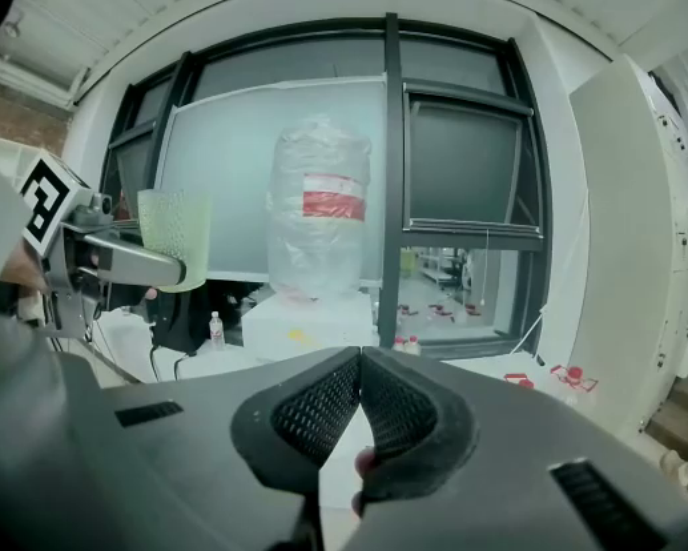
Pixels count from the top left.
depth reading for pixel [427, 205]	39.9 in.
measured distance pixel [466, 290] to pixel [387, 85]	56.6 in.
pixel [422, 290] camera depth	52.1 in.
